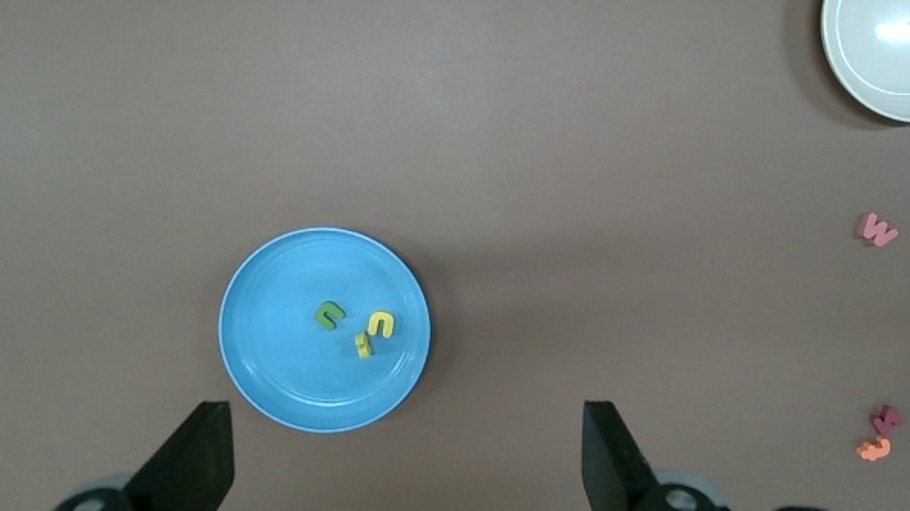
Compared with the fingertips, the blue plate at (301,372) sits off to the side by 13.3 centimetres to the left.
Along where the gripper points, the separation between its tips and the blue plate is 39.9 centimetres.
